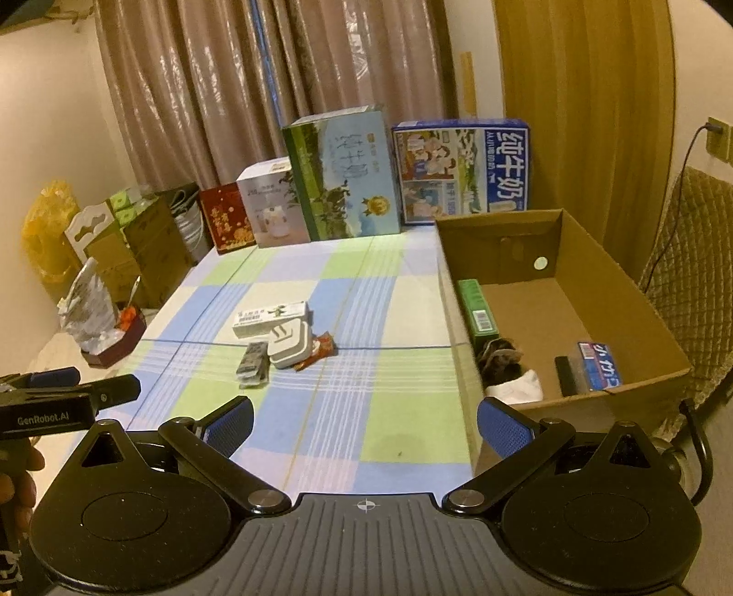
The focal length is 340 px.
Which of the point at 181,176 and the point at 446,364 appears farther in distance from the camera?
the point at 181,176

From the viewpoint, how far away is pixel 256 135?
1.44 meters

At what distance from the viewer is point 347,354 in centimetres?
48.3

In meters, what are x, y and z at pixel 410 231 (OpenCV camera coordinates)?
(0.099, -0.187, 0.729)

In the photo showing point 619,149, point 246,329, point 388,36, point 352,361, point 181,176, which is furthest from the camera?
point 181,176

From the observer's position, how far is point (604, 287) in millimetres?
363

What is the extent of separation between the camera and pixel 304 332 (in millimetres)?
488

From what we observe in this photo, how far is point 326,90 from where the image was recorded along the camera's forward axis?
1.29m

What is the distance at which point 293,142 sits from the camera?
606 mm

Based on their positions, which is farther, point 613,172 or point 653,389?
point 613,172

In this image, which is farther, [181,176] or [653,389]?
[181,176]

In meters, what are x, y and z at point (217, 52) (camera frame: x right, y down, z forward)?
(-0.701, -1.262, 1.169)

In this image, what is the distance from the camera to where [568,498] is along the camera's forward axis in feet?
0.17

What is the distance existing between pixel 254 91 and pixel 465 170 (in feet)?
4.07

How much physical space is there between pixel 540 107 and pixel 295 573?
33.04 inches

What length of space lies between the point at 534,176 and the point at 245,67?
135.9cm

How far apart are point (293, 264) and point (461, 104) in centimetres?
104.4

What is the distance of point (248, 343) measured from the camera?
534mm

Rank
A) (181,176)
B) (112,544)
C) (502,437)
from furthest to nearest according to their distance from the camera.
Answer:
(181,176) → (502,437) → (112,544)

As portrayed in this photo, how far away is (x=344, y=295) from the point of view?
588mm

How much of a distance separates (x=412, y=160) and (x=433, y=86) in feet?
2.99

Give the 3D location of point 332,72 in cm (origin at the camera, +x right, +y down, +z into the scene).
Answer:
(-14.4, -109.0, 125.0)

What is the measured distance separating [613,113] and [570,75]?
0.15 m
